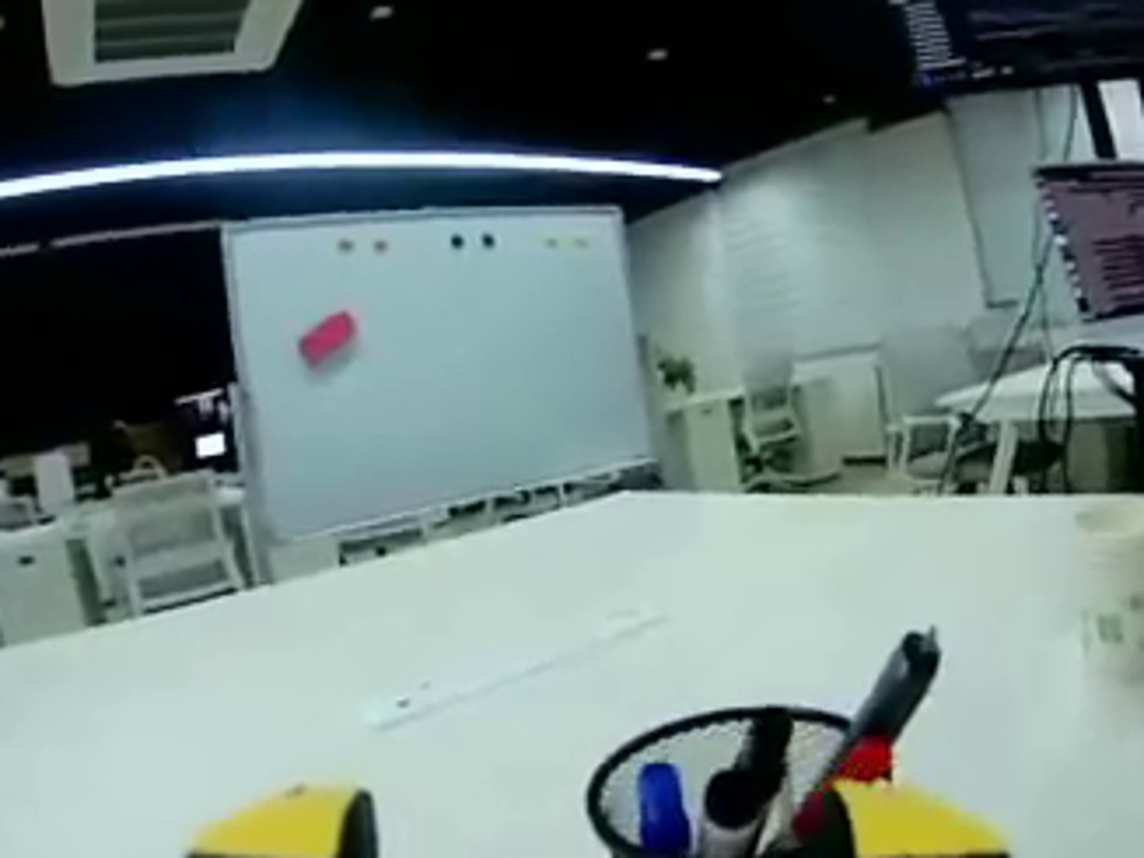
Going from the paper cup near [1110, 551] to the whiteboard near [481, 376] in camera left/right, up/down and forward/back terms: 51.5 cm left, 18.7 cm up and 114.0 cm forward.
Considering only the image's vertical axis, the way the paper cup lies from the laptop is down.
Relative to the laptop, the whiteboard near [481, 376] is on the left in the image.
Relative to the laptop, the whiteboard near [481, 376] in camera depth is farther.
